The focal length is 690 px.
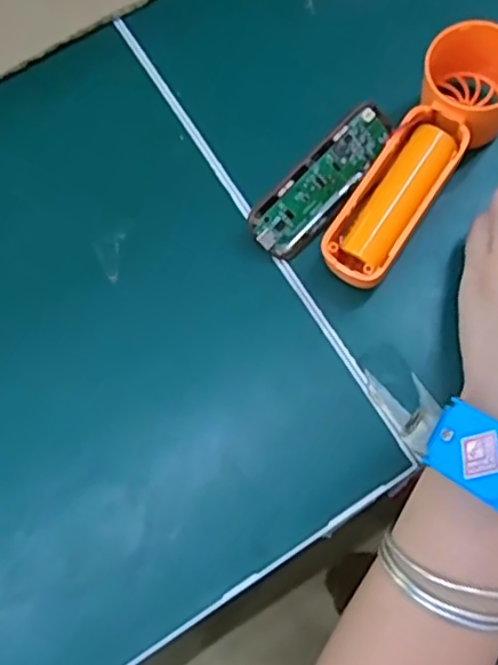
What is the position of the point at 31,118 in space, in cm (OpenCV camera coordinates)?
(-11.2, -11.1, 34.9)

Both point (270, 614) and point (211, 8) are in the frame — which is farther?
point (270, 614)

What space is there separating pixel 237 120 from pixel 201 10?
0.065m

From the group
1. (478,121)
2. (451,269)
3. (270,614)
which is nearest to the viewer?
(478,121)

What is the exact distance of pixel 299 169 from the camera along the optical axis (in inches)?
12.08

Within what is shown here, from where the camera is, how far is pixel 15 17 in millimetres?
354

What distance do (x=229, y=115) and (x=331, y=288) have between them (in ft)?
0.353

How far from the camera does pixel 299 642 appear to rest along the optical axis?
0.422 meters

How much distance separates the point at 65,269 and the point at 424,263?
0.190m

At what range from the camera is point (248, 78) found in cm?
34.9

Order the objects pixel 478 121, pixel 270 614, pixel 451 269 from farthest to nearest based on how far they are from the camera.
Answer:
pixel 270 614 > pixel 451 269 > pixel 478 121

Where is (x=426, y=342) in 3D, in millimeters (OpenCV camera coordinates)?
(80, 4, 309)

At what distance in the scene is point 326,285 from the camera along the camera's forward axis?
0.316 m

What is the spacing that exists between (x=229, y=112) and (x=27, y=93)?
0.104 m

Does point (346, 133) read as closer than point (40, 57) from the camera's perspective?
Yes

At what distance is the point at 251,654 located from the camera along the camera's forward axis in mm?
413

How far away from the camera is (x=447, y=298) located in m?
0.316

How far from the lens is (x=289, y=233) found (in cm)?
31.5

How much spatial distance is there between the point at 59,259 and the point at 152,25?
13.5 centimetres

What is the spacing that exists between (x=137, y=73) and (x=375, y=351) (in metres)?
0.189

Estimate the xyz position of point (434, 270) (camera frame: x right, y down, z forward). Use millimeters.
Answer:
(87, -29, 317)

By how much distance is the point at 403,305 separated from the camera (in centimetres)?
31.2

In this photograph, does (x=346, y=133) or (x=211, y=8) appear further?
(x=211, y=8)
